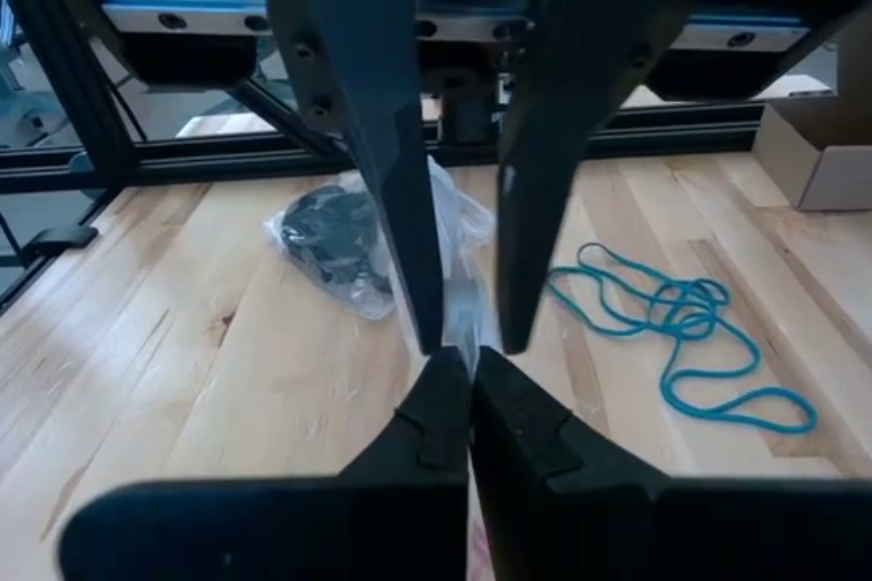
Distance from the fingertips to the cardboard box at pixel (856,175): 42.2 cm.
